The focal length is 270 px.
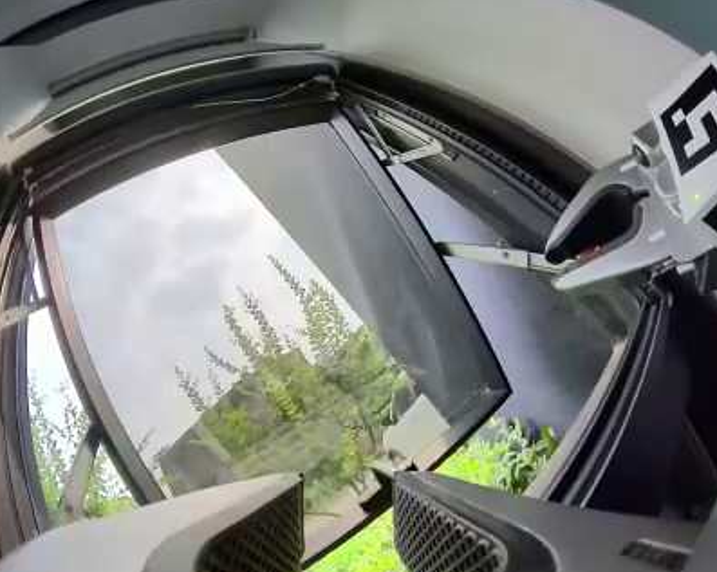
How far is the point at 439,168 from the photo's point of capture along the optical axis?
0.51 m

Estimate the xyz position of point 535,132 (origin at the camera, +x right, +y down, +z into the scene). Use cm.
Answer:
(26.5, -24.6, 36.2)

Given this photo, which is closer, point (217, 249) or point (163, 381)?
point (163, 381)

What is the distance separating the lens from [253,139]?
22.26 inches

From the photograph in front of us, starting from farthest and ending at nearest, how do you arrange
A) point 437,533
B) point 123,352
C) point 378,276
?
point 378,276 > point 123,352 > point 437,533

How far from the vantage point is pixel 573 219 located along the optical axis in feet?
0.64

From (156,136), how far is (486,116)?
58.1 centimetres

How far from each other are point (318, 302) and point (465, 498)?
43.8 cm

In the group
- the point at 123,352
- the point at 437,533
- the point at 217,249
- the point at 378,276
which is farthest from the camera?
the point at 378,276

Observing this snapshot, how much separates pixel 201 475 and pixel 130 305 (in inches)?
11.77

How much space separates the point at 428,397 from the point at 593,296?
349 mm

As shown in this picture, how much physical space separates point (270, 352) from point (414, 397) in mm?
288

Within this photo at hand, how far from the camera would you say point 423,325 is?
21.90 inches

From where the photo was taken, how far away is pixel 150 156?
0.45 metres

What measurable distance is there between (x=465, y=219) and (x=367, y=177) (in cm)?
24.9

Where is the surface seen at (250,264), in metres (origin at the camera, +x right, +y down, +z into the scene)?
(-0.191, -0.042, 0.471)

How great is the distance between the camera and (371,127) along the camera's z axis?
0.58 m

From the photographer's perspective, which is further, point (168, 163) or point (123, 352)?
point (168, 163)

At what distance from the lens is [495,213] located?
45.2 centimetres

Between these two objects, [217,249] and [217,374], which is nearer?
[217,374]

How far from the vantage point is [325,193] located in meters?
0.58

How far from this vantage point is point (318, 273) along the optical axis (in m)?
0.51

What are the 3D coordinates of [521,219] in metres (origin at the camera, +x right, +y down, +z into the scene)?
(0.261, -0.116, 0.410)
